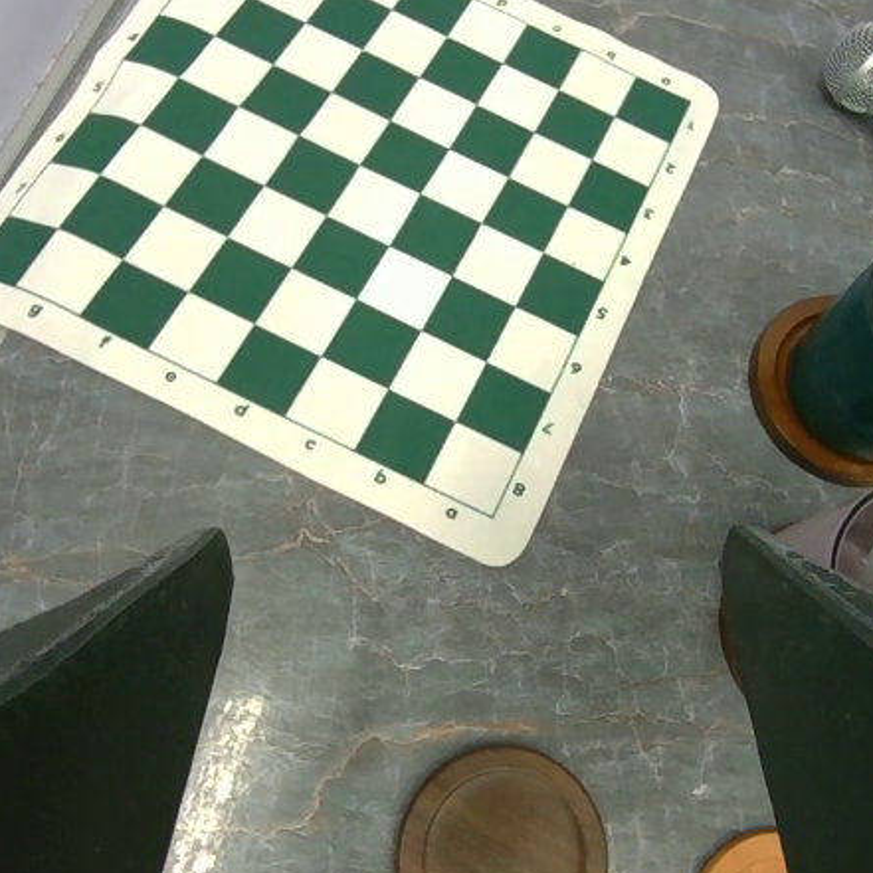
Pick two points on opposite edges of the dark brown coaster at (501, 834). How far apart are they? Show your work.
Real span ≈ 8.6 cm
Opposite edges: (400, 830), (604, 830)
Span in pixels = 604 − 400 = 204 px
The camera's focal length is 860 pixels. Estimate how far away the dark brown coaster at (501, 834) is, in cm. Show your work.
Distance = focal length × real span / span in pixels = 860 × 8.6 / 204 = 36.3 cm
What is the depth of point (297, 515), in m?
0.396
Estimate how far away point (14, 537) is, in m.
0.372
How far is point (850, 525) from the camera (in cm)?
34.0
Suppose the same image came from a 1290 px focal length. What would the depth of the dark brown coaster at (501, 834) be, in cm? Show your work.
Distance = focal length × real span / span in pixels = 1290 × 8.6 / 204 = 54.4 cm
